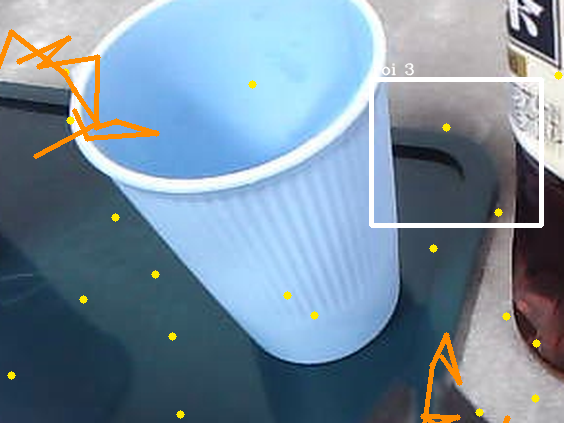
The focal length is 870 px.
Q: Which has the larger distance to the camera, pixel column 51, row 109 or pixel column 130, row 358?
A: pixel column 51, row 109
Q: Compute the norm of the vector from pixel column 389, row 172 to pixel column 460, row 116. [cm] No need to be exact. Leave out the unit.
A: 12
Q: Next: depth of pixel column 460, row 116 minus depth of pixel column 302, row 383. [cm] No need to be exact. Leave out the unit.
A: 6
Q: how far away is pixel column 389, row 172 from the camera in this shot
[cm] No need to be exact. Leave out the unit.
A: 25
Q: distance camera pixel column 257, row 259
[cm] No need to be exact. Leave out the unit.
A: 24
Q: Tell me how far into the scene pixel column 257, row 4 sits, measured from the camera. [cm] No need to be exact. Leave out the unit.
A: 27
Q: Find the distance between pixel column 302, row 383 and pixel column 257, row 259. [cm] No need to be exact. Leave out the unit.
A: 7
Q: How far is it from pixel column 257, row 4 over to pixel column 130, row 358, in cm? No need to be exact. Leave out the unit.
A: 13
